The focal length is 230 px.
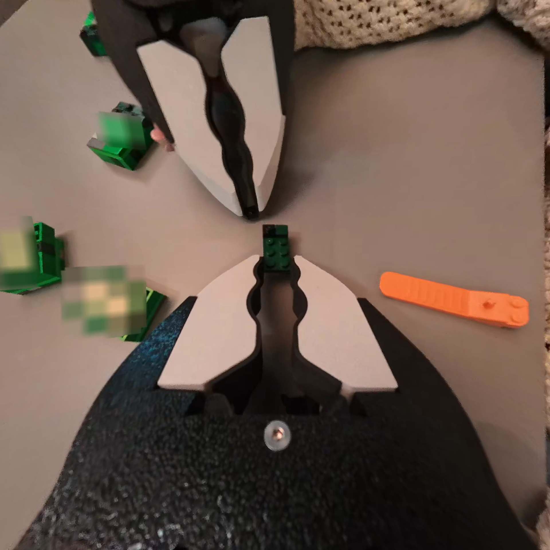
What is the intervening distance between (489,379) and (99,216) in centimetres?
27.4

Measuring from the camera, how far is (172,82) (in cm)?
11.7

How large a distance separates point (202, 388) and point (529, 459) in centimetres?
16.0

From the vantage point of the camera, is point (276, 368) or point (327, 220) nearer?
point (276, 368)

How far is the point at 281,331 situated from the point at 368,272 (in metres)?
0.066

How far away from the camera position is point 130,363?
68mm

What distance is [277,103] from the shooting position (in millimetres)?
127

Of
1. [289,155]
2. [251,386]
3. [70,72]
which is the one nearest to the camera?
[251,386]

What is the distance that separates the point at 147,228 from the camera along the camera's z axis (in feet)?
0.560

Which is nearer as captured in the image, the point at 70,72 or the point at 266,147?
the point at 266,147

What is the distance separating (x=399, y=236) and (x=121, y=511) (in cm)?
16.9

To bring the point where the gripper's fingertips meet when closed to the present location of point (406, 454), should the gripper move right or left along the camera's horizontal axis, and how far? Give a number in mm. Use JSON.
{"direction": "right", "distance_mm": 26}

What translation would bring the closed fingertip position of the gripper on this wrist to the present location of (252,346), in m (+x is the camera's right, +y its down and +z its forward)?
(-0.007, 0.032, -0.070)

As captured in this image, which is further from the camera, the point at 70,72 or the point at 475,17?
the point at 70,72

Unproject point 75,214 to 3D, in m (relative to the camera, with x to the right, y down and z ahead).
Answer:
(-0.155, -0.047, 0.180)

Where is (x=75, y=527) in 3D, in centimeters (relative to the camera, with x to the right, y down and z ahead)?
(-3.3, 4.2, 3.8)

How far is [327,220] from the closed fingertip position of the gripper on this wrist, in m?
0.049

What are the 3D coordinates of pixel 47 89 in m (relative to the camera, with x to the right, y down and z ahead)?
(-0.228, -0.186, 0.231)

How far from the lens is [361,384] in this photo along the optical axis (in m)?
0.064

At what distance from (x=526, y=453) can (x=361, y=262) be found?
12.1 cm

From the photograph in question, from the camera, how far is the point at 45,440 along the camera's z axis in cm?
13.1

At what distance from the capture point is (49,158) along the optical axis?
7.92 inches

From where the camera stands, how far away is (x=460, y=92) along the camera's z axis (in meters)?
0.183

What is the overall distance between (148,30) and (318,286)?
14.4cm

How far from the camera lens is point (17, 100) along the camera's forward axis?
23.0cm

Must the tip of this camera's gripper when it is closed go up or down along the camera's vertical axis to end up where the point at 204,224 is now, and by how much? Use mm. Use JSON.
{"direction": "up", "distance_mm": 28}

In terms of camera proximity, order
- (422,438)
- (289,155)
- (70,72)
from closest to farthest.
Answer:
1. (422,438)
2. (289,155)
3. (70,72)
